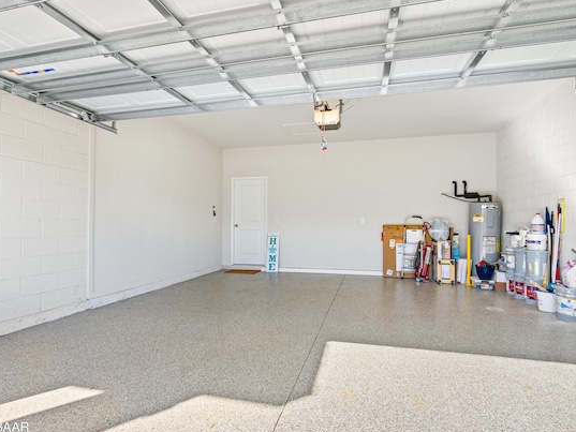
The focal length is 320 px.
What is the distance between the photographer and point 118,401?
1.91 metres

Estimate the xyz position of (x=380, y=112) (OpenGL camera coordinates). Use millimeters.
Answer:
(1468, 1659, -5132)

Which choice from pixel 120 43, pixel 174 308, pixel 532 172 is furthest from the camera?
pixel 532 172

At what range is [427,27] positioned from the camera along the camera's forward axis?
208cm

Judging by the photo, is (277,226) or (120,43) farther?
(277,226)

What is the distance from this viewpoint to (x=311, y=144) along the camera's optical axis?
286 inches

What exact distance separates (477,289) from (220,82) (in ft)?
17.1

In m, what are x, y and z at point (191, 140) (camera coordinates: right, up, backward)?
(-1.91, 1.48, -6.33)

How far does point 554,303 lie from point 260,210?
549cm

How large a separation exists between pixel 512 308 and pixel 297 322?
291 centimetres

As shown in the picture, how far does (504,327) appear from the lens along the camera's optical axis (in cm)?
337

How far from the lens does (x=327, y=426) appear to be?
66.4 inches

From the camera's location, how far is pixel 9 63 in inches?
97.0

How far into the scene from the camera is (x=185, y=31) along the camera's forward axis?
2.08 m

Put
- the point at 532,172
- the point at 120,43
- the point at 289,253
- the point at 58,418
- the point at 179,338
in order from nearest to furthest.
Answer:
the point at 58,418, the point at 120,43, the point at 179,338, the point at 532,172, the point at 289,253

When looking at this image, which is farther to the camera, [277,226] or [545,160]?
[277,226]

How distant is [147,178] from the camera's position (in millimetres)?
5042

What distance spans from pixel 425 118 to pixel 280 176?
3.27m

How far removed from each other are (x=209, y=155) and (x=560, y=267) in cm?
632

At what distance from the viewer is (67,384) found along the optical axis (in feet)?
6.96

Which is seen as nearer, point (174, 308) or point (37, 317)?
point (37, 317)

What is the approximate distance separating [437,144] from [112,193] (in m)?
6.06

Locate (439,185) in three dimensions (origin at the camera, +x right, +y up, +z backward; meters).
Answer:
(3.11, 0.62, -6.63)
